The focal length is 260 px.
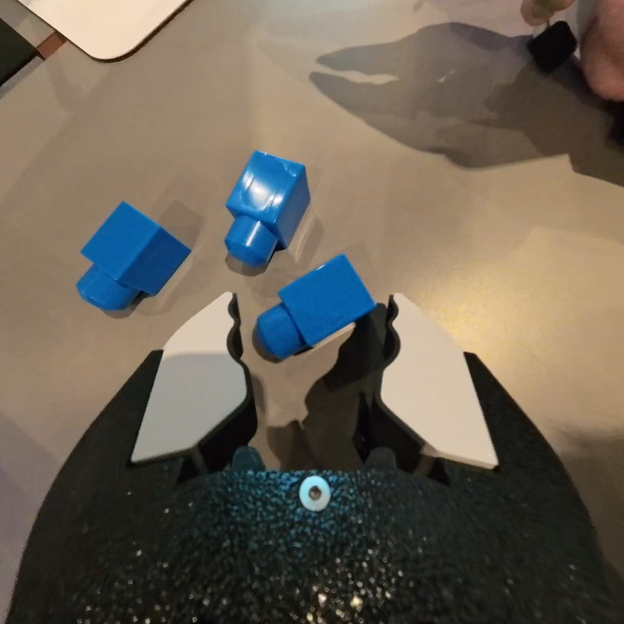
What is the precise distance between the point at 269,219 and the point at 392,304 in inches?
3.03

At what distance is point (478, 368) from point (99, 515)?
0.332 feet

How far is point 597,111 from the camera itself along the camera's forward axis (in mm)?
164

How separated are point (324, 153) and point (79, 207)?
0.596ft

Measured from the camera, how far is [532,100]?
0.17m

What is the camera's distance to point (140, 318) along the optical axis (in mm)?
168

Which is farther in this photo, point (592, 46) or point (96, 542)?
point (592, 46)

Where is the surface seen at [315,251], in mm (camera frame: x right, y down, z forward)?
(2, -38, 165)

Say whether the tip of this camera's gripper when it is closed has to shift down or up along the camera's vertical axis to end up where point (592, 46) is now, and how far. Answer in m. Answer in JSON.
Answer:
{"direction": "up", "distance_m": 0.134}

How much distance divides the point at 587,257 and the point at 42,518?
0.24 meters

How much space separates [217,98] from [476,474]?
265 millimetres

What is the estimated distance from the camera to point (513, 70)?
176 mm

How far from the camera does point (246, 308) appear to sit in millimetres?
162

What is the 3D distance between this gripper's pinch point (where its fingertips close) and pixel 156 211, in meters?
0.13

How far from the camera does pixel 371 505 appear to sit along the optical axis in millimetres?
48

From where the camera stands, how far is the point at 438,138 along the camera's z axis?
0.564 ft

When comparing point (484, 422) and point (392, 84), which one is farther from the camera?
point (392, 84)

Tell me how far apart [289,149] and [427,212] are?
103 millimetres

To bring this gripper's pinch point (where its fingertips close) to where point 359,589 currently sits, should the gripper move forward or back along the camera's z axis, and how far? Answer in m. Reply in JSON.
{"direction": "back", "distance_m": 0.105}

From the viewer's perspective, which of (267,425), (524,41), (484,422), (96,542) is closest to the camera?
(96,542)

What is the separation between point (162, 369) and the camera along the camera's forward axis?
0.08m

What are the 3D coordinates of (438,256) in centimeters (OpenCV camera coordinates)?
(7.6, -3.3, 15.6)

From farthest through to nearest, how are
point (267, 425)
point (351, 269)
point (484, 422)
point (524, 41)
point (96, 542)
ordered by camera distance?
point (524, 41), point (267, 425), point (351, 269), point (484, 422), point (96, 542)

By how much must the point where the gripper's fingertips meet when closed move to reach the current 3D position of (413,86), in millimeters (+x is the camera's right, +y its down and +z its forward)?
(71, -148, 38)

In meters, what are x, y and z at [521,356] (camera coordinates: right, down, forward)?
(0.112, 0.024, 0.140)

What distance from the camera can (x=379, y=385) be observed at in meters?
0.08

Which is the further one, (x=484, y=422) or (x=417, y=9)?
(x=417, y=9)
